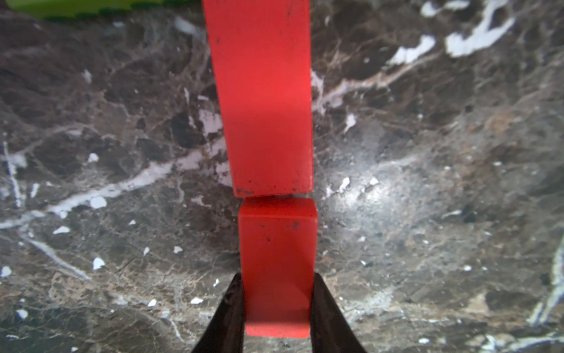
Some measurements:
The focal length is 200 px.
### If you measured straight from the spot at 361,108 to the spot at 435,156 with a ruler, what would you get (centimeters)? Format: JSON
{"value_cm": 3.7}

### What's the spatial distance between the spot at 456,266 and the spot at 174,63 (centimeters)? Format: JSON
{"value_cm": 15.4}

### distance from camera to the spot at 468,186 (centimeters)? Format: JSON
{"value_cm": 8.6}

### which of the spot at 456,266 and the spot at 174,63 does the camera see from farther away
Format: JSON
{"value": "spot at 456,266"}

### Estimate depth: the spot at 435,156. Use centimeters. Format: JSON
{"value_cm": 8.1}

### Give me the range from the camera to the spot at 57,157. Use centimeters. Format: JSON
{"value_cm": 8.6}

### What's the distance from my viewpoint to the spot at 361,108 (centimeters)? Format: JSON
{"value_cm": 7.6}

### How far is the spot at 314,327 from me, looking through this camera (centimeters)? Format: JSON
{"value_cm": 7.8}

